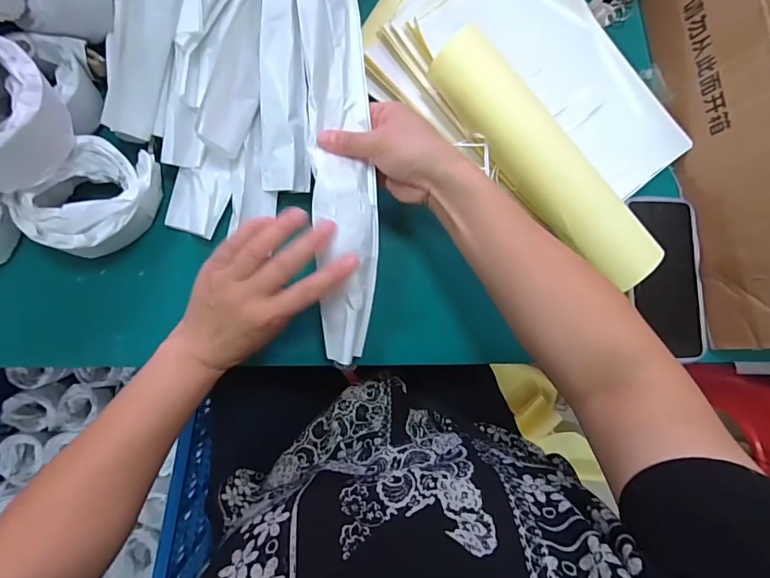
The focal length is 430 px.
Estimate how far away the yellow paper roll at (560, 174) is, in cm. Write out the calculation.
Opposite edges: (444, 45), (638, 282)
True size ~ 29.1 cm
Size in the image = sqrt((638 - 444)**2 + (282 - 45)**2) = 306 px
Depth = focal length * true size / size in the image = 430 * 29.1 / 306 = 40.9 cm
